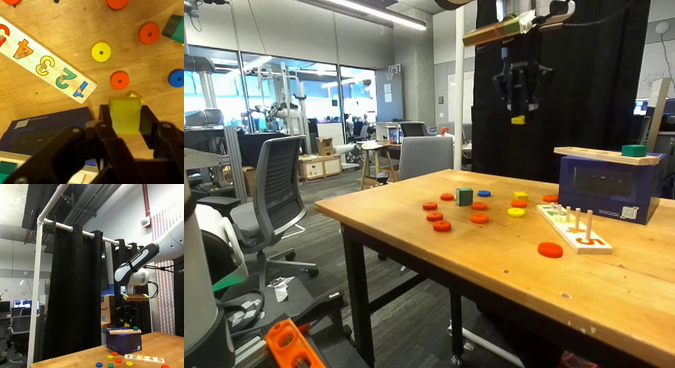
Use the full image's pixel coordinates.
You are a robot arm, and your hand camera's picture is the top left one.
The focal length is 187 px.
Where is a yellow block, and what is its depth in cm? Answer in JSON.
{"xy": [125, 116], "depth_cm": 16.2}
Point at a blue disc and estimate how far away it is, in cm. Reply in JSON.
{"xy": [178, 78], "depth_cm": 37.6}
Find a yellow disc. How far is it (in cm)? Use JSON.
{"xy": [101, 51], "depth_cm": 35.0}
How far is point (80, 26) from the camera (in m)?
0.333
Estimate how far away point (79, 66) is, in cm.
36.5
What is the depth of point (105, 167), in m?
0.093
